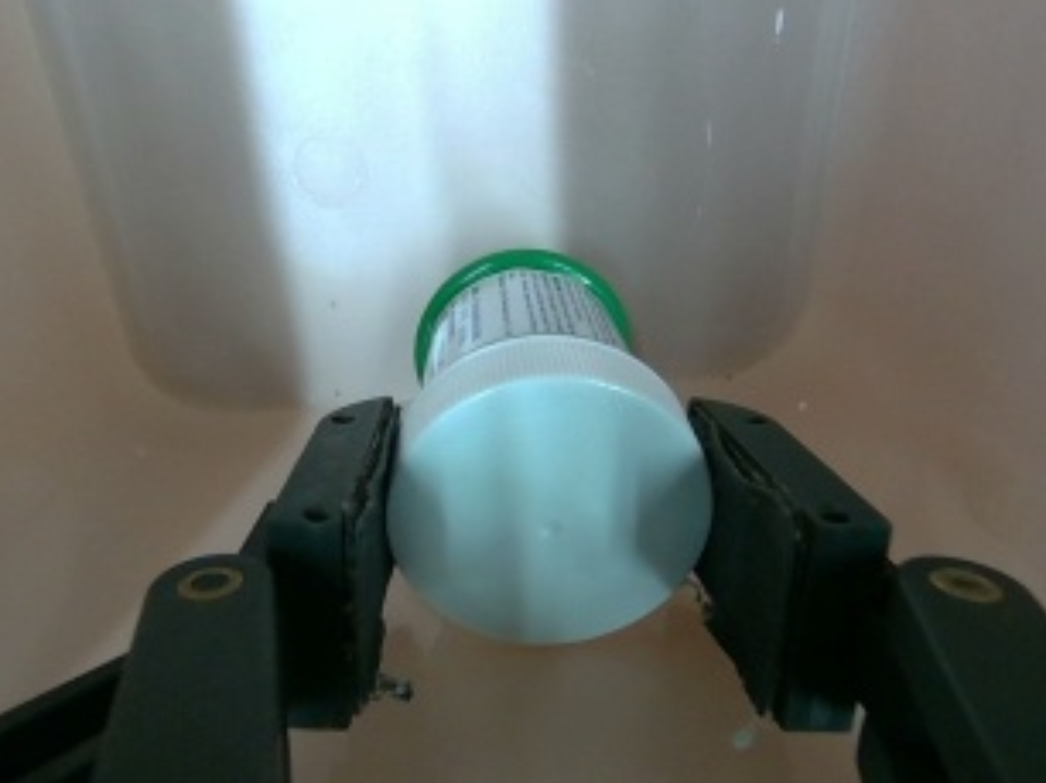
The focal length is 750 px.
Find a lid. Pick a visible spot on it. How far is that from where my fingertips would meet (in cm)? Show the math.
Where the fingertips would meet: at (532, 452), depth ≈ 11.2 cm
Lid: at (552, 487), depth ≈ 7.4 cm
Forward = object depth − fingertip depth = 7.4 − 11.2 = -3.8 cm
Right of the fingertips ≈ -0.1 cm
Down from the fingertips ≈ 0.1 cm
Distance = √(forward² + right² + down²) = √((-3.8)² + (-0.1)² + 0.1²) = 3.8 cm
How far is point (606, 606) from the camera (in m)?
0.077
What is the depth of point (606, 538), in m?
0.075
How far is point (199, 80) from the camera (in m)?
0.135
